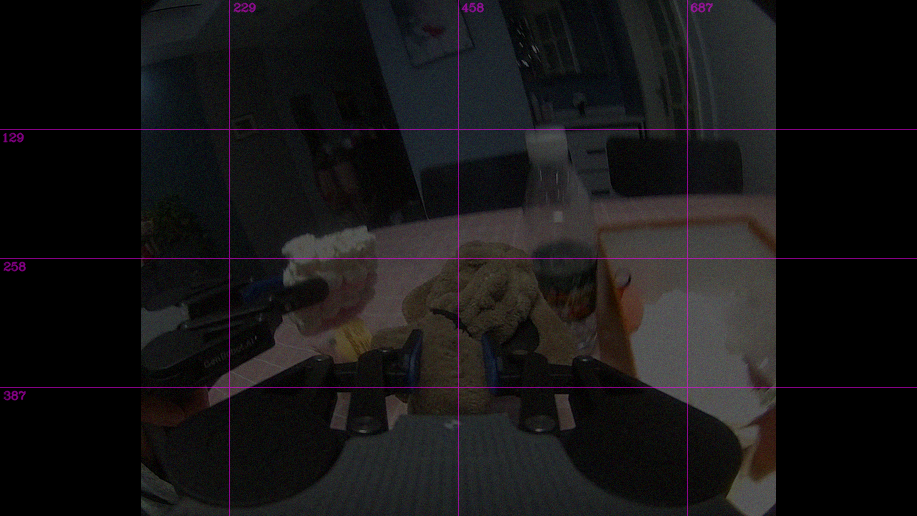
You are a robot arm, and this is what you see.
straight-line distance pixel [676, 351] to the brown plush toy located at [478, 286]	0.246 m.
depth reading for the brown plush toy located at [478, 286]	0.150 m.
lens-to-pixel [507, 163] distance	0.724 m.
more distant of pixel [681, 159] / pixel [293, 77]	Pixel [293, 77].
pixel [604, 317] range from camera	0.244 m.
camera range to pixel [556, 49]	1.843 m.
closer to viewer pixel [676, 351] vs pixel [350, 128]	Pixel [676, 351].
